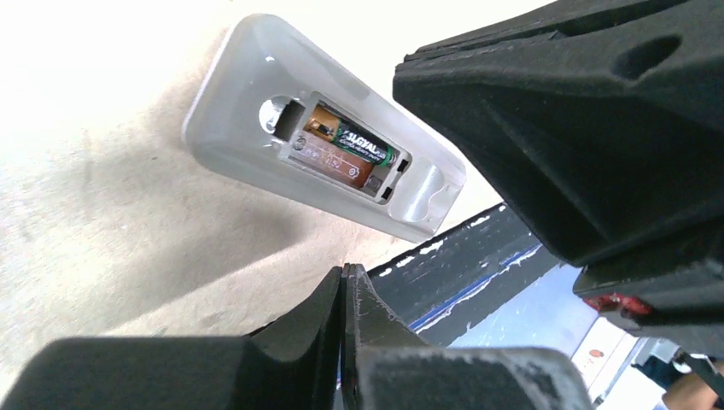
> Give an estimate of the distance between pixel (424,297) and pixel (364,169). [cm] Reply in plain English.
The segment joining pixel (424,297) and pixel (364,169) has a length of 13.3 cm.
> Check whether the distance from the camera to pixel (364,169) is below 6.7 cm. (Y/N)
N.
> As seen in the photo, which lies farther from the camera: pixel (137,317) or pixel (616,237)? Reply in plain English.
When pixel (137,317) and pixel (616,237) are compared by camera distance, the farther is pixel (137,317).
> Which is closer: pixel (147,84), pixel (424,297)? Reply in plain English.
Comparing pixel (147,84) with pixel (424,297), the nearer to the camera is pixel (147,84).
> Tell me the distance from the camera to pixel (450,366). [cm] Reply in plain English.
The camera is separated from pixel (450,366) by 3.3 cm.
> What depth does the camera see pixel (545,196) at? [cm] Reply in plain English.
Relative to the camera, pixel (545,196) sits at a depth of 10.4 cm.
